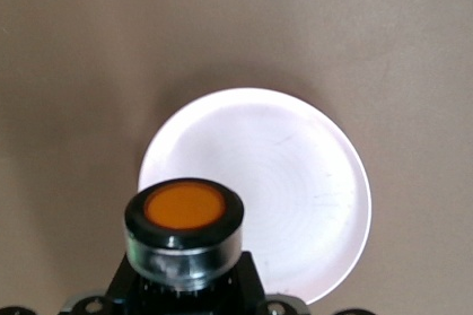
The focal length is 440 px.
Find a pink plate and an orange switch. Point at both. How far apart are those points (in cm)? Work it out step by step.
Pink plate: at (294, 183), depth ≈ 35.5 cm
Orange switch: at (184, 234), depth ≈ 11.8 cm
Difference across the image ≈ 7.2 cm
Depth difference = 35.5 - 11.8 = 23.7 cm
Distance = √(difference across the image² + depth difference²) = √(7.2² + 23.7²) = 24.8 cm
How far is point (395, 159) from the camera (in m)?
0.34
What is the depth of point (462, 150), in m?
0.33
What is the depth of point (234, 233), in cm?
12.3
